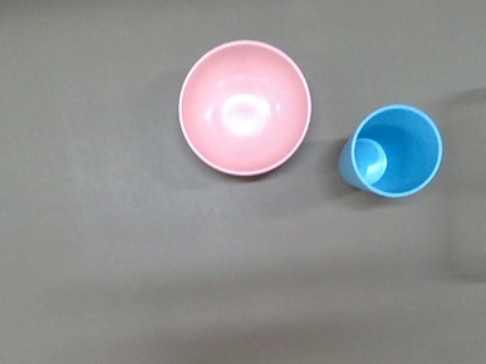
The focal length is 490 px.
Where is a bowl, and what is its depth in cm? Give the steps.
Position in the image: (245, 99)
Endpoints: (244, 40), (244, 175)
Size in the image = 175 - 40 = 135 px
Real size ≈ 13.6 cm
Distance from the camera = focal length × real size / size in the image = 490 × 13.6 / 135 = 49.4 cm
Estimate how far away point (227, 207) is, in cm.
56.0
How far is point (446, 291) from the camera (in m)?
0.559
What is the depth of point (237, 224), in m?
0.561
